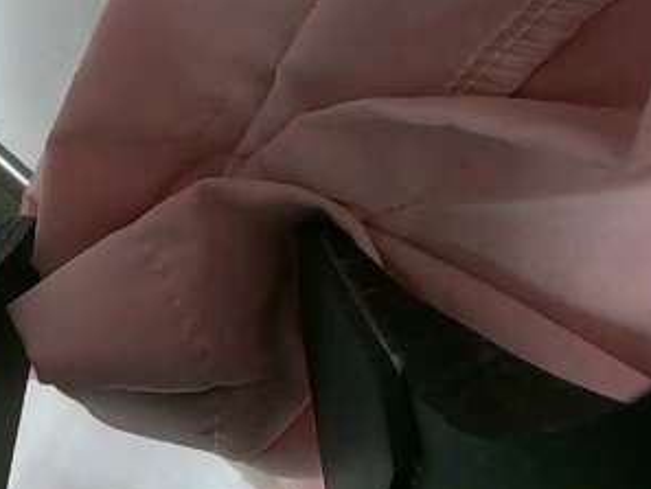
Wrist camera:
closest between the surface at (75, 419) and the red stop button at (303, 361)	not in frame
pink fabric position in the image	(172, 343)
